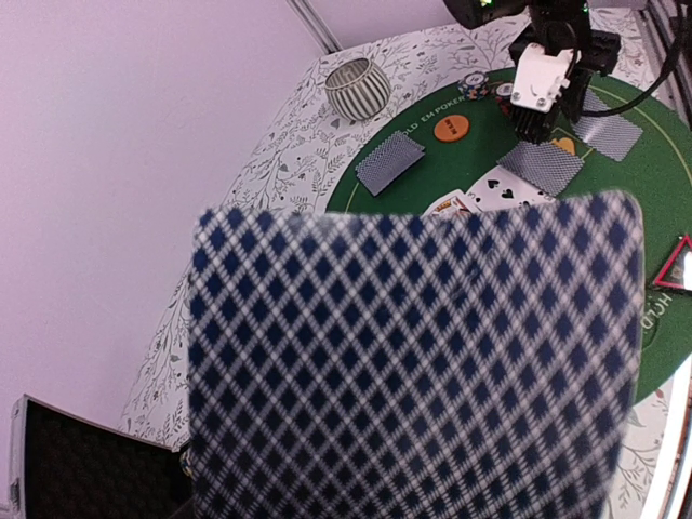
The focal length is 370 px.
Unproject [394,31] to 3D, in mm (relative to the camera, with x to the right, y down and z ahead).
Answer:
(117, -512, 738)

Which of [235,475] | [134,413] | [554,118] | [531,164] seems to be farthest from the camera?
[134,413]

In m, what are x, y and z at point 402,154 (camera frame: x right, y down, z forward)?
(0.078, -0.132, 0.466)

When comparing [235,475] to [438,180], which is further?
[438,180]

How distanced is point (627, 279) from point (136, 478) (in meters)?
0.445

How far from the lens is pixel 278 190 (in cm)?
59.2

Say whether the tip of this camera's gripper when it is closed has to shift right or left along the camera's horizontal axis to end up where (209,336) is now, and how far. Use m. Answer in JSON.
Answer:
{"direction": "left", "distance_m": 0.020}

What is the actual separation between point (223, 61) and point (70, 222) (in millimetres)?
416

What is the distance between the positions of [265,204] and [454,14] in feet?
1.396

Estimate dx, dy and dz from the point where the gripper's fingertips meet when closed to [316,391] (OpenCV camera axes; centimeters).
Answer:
(-0.4, -3.3, -4.5)

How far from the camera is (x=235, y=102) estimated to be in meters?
0.670

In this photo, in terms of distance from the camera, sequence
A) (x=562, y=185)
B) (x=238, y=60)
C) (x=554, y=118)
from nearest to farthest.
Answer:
(x=554, y=118)
(x=562, y=185)
(x=238, y=60)

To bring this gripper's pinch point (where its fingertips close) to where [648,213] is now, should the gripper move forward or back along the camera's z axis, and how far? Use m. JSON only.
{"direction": "forward", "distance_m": 0.172}

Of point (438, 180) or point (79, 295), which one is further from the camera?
point (79, 295)

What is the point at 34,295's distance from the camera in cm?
41.7

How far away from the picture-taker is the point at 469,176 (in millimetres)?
400

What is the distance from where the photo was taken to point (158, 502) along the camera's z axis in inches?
12.08

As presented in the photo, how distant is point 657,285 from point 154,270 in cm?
68.8

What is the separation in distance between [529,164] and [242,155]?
540mm

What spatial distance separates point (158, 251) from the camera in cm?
58.6

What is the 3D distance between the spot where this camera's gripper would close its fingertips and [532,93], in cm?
29.4

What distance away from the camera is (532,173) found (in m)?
0.353

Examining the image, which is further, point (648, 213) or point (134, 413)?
point (134, 413)

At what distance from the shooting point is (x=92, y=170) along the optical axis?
18.71 inches

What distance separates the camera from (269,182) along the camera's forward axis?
622 millimetres

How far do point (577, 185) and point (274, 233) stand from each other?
375 millimetres

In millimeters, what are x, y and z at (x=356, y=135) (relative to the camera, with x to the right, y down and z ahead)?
(20, -186, 558)
